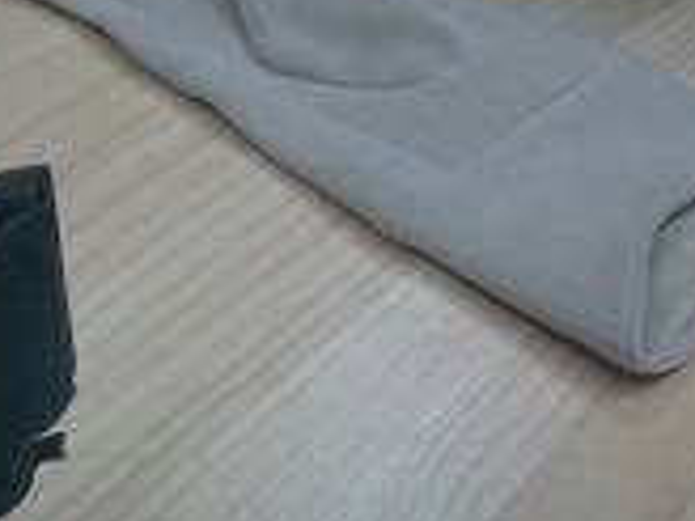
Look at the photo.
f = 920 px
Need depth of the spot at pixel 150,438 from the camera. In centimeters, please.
Approx. 16 cm
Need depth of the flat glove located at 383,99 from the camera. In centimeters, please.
Approx. 23 cm
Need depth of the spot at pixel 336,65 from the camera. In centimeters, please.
Approx. 23 cm
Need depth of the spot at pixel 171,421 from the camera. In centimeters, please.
Approx. 16 cm
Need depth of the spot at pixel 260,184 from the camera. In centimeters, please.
Approx. 21 cm
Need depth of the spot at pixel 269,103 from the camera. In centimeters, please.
Approx. 23 cm
